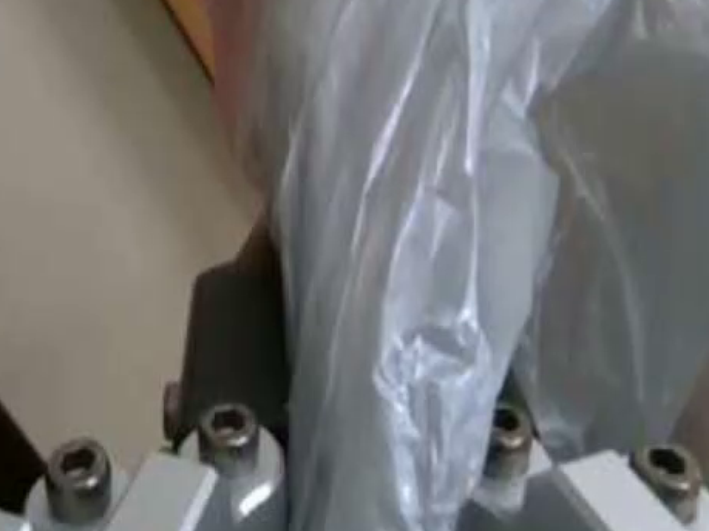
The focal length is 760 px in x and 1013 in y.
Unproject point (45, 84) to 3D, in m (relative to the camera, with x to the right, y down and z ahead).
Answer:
(-0.122, -0.054, 0.284)

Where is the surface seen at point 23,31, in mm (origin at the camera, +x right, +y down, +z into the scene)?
(-128, -68, 277)

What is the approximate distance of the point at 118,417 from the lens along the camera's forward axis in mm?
328

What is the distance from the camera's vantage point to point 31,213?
0.976ft

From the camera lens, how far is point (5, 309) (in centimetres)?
30.7

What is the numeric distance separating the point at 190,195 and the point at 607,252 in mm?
192

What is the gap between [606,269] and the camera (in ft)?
0.491

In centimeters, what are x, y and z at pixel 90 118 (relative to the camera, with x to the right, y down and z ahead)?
(-10.5, -4.4, 29.0)

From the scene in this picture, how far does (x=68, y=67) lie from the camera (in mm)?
283

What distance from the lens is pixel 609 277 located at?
5.91 inches

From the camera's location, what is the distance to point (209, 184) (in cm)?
30.2

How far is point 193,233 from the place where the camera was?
308 mm

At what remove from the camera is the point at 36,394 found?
12.56 inches
